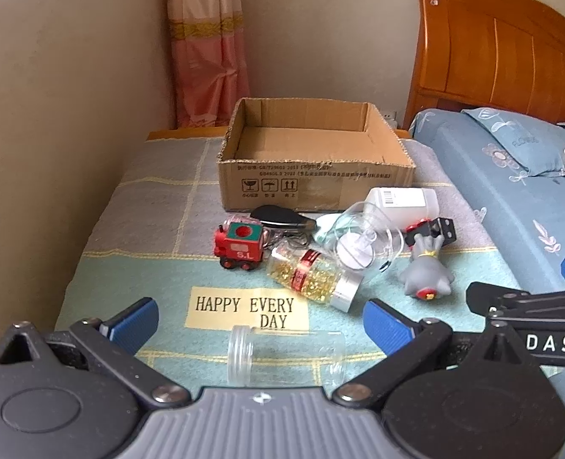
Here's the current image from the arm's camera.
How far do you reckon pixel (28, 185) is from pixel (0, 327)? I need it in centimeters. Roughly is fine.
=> Roughly 18 cm in a straight line.
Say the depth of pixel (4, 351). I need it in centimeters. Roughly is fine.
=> That's 6 cm.
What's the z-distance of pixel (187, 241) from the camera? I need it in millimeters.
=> The camera is 369 mm from pixel (187, 241).
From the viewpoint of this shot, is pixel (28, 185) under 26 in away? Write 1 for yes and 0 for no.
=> 1
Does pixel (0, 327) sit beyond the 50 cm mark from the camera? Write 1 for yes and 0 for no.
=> 0
